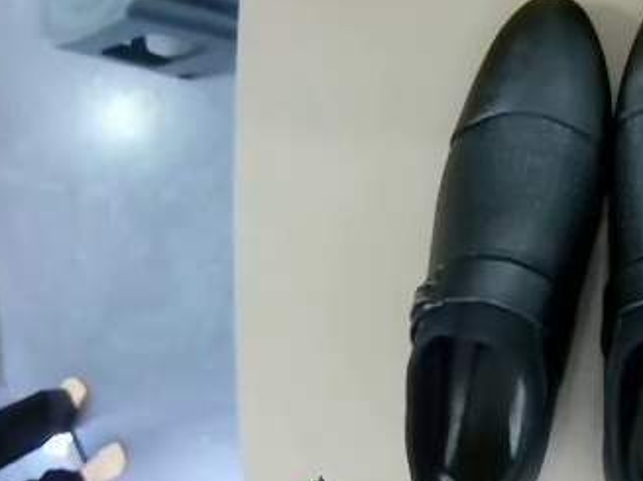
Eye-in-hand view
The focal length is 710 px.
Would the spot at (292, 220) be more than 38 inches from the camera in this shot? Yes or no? no
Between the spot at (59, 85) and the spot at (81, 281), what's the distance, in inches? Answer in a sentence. Measured point to point, the spot at (59, 85) and the spot at (81, 281) are 20.8 inches apart.
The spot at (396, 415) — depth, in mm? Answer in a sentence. The depth of the spot at (396, 415) is 436 millimeters.
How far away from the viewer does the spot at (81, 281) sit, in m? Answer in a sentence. The distance between the lens and the spot at (81, 281) is 1.866 meters.
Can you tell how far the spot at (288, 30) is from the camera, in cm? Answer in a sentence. The z-distance from the camera to the spot at (288, 30) is 43.6 centimeters.
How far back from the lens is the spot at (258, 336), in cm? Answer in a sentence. The range from the camera to the spot at (258, 336) is 47.4 centimeters.
